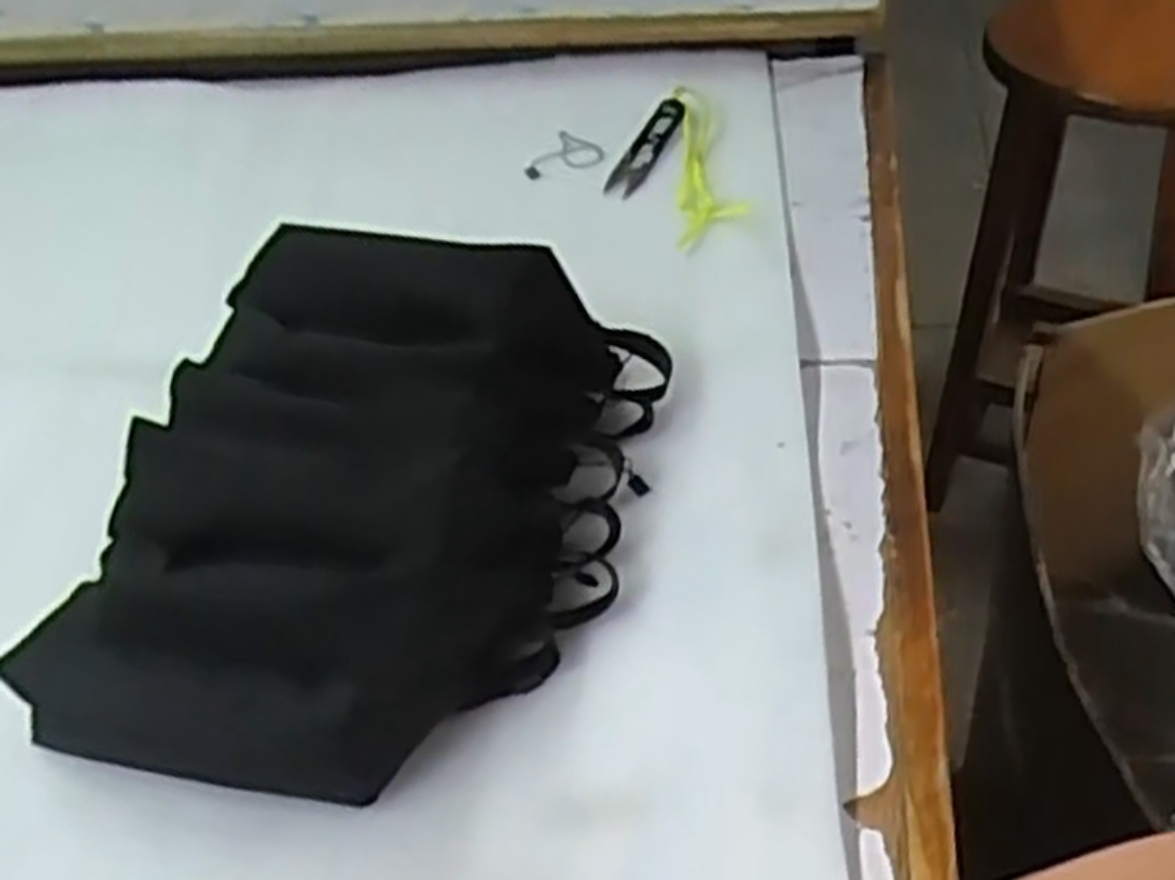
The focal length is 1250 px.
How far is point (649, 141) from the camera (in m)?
0.778
